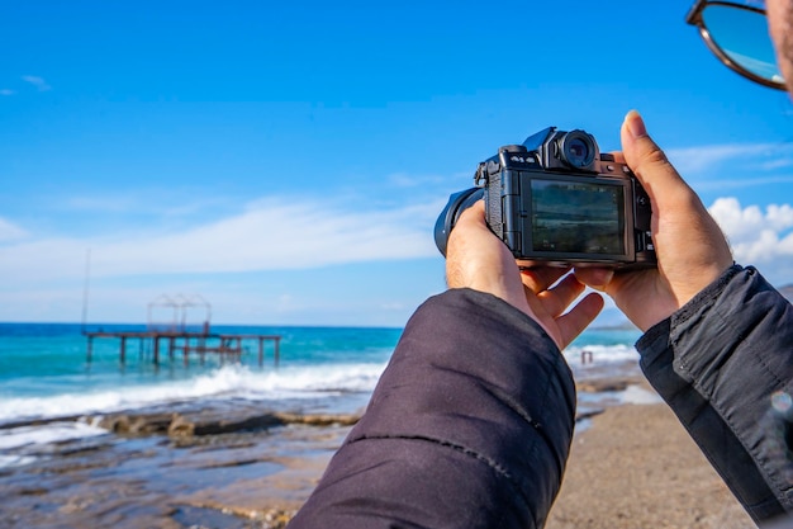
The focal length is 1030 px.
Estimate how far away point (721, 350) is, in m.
0.663
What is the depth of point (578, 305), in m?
0.800
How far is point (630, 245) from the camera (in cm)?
78.3
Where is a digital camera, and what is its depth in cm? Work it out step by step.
Location: (559, 203)
Endpoints: (455, 193), (647, 221)
Apparent span = √((647 - 455)² + (221 - 193)²) = 194 px
Physical span ≈ 15.0 cm
Depth = focal length · physical span / apparent span = 1030 · 15.0 / 194 = 79.6 cm
